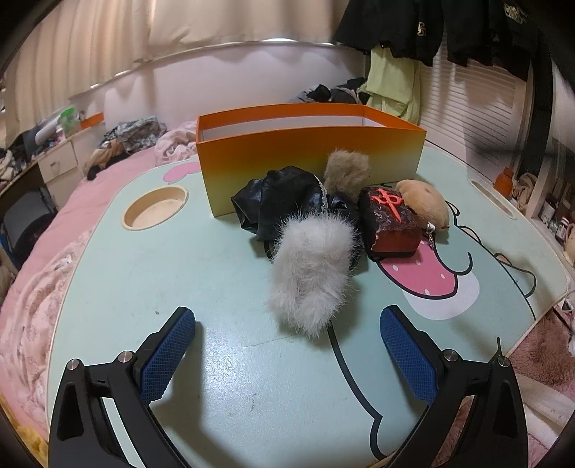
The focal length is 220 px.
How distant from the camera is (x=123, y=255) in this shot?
0.14m

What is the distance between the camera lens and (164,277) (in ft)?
0.43

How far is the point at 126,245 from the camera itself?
15.4 cm

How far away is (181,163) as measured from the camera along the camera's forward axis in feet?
0.89

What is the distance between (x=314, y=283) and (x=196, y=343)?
6.8 centimetres

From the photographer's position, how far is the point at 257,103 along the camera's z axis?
3.800 feet

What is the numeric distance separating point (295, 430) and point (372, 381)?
42 millimetres

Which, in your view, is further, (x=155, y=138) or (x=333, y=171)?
(x=155, y=138)

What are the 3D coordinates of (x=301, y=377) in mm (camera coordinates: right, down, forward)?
(7, 61, 88)

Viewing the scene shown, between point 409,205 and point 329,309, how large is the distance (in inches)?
4.46

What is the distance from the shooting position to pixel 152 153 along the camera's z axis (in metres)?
0.95

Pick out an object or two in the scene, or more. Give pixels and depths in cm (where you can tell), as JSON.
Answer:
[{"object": "red character", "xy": [387, 199], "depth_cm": 14.3}, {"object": "mint bed table", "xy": [150, 273], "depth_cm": 13.3}, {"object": "slot handle", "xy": [493, 197]}, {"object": "orange box", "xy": [309, 158], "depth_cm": 16.8}, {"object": "tan fur tuft", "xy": [346, 172], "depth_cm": 14.7}, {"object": "tan plush", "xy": [428, 205], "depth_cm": 14.1}]

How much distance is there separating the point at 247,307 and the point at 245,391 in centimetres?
4.6

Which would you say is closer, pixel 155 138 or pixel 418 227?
pixel 418 227

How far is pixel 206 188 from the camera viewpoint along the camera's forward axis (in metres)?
0.15

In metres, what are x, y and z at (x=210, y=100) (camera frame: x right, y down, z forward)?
(-0.467, -0.876, 1.083)

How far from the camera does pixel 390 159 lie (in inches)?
7.48

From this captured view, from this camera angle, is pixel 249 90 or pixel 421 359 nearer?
pixel 421 359
